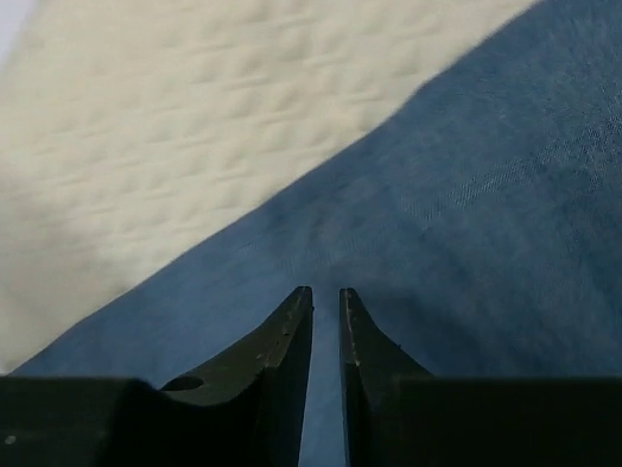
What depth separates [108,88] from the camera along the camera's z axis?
0.181 m

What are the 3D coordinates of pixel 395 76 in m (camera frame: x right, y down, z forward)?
(0.026, -0.048, 0.141)

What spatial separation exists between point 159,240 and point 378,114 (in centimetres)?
10.0

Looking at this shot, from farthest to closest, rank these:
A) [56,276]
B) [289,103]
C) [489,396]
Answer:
[56,276] → [289,103] → [489,396]

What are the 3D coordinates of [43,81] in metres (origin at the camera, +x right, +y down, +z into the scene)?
(-0.106, -0.060, 0.191)

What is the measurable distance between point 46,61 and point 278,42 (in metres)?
0.101

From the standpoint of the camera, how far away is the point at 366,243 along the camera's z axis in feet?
0.494

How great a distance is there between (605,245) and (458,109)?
0.184ft

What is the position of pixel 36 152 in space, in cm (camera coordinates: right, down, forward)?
(-11.2, -3.3, 19.7)

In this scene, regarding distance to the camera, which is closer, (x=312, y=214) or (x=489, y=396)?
(x=489, y=396)

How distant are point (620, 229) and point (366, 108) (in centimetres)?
8.1

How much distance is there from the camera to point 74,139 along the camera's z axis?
0.192 metres

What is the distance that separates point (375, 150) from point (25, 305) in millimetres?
171

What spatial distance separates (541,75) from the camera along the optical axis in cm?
12.3

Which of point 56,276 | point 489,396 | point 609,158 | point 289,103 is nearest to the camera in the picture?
point 489,396

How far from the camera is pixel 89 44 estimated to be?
17.9 centimetres

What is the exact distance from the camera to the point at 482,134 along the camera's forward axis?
132 mm

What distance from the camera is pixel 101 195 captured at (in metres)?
0.194

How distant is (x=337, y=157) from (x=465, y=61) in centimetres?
4.9

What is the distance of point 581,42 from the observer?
118 millimetres

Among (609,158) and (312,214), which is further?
(312,214)

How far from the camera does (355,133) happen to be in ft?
0.495

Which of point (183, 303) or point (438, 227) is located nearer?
point (438, 227)
